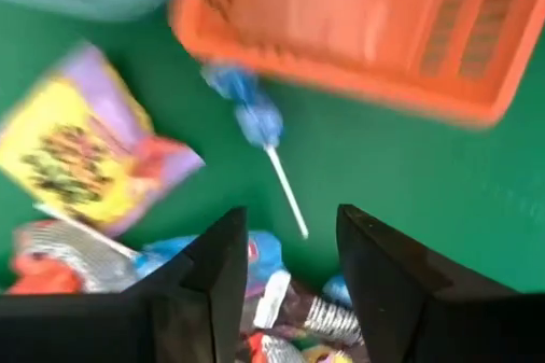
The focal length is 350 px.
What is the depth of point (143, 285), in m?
0.060
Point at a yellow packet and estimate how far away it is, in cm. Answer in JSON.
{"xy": [80, 142], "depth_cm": 16.0}
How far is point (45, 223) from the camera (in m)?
0.174
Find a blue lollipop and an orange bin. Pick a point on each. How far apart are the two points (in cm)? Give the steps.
Blue lollipop: pixel (256, 121), depth: about 16.1 cm
Orange bin: pixel (386, 40), depth: about 16.5 cm
Offset across the image: about 7.3 cm
Depth offset = 16.5 - 16.1 = 0.4 cm
Straight-line distance = sqrt(offset across the image^2 + depth offset^2) = sqrt(7.3^2 + 0.4^2) = 7.3 cm
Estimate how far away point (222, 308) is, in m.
0.069
